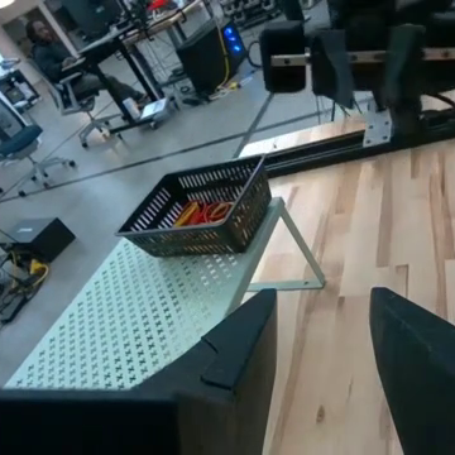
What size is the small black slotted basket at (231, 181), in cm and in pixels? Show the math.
Physical span ~ 17.4 cm
Edges: (121, 229), (269, 199)
Apparent span = sqrt((269 - 121)**2 + (229 - 199)**2) = 151 px
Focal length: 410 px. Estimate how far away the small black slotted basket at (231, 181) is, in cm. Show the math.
Depth = focal length * physical span / apparent span = 410 * 17.4 / 151 = 47.2 cm
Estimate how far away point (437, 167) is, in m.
0.66
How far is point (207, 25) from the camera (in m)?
4.58
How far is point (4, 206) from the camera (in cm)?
470.9
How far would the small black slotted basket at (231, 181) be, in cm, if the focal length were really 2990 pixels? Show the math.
Depth = focal length * physical span / apparent span = 2990 * 17.4 / 151 = 344.5 cm
